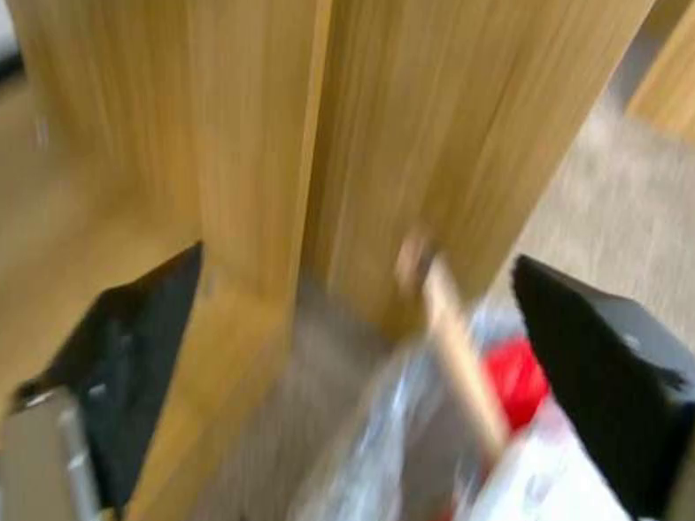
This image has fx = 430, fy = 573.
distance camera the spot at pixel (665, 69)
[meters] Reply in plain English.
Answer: From the lens, the spot at pixel (665, 69) is about 0.814 m away.
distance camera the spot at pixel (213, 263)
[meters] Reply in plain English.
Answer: From the lens, the spot at pixel (213, 263) is about 0.430 m away.
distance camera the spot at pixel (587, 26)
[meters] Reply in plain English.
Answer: From the lens, the spot at pixel (587, 26) is about 0.271 m away.
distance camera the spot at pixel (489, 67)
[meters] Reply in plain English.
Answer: From the lens, the spot at pixel (489, 67) is about 0.314 m away.
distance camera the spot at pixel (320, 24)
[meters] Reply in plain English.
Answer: From the lens, the spot at pixel (320, 24) is about 0.261 m away.
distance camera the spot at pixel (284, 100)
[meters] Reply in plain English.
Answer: From the lens, the spot at pixel (284, 100) is about 0.295 m away.
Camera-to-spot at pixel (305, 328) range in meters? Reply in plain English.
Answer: The spot at pixel (305, 328) lies at roughly 0.515 m from the camera.
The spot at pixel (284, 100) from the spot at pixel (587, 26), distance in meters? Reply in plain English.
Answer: Measured in 3D, the distance from the spot at pixel (284, 100) to the spot at pixel (587, 26) is 0.191 m.
